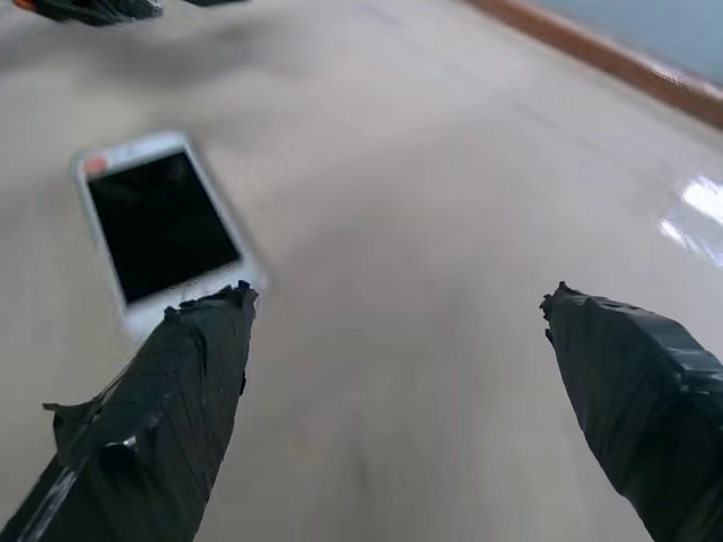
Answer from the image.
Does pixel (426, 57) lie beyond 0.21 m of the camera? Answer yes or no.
yes
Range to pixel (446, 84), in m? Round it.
0.30
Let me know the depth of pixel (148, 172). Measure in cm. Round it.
24
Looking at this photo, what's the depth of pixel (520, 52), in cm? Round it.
32
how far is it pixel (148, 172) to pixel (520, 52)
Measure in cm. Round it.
27
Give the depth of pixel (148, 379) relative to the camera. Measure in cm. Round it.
6
